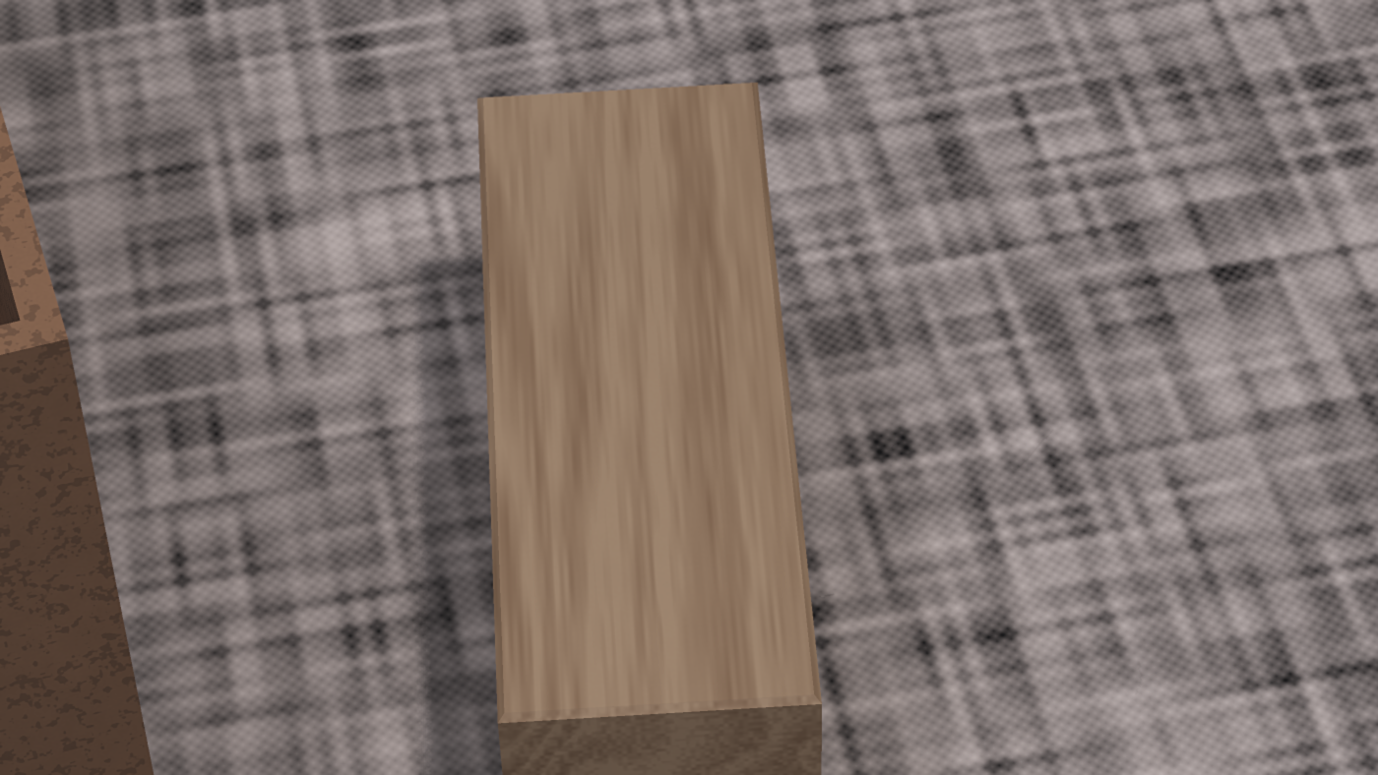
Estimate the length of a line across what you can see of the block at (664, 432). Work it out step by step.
True size ≈ 5.7 cm
Edge pixels: (488, 438), (793, 428)
Size in pixels = √((793 − 488)² + (438 − 428)²) = 305 px
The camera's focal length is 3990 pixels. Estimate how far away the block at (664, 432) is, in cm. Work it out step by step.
Depth = focal length × true size / size in pixels = 3990 × 5.7 / 305 = 74.6 cm
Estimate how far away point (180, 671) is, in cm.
80.8
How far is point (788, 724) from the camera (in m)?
0.704
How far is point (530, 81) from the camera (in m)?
0.925
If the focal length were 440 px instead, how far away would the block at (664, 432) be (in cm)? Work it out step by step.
Depth = focal length × true size / size in pixels = 440 × 5.7 / 305 = 8.2 cm
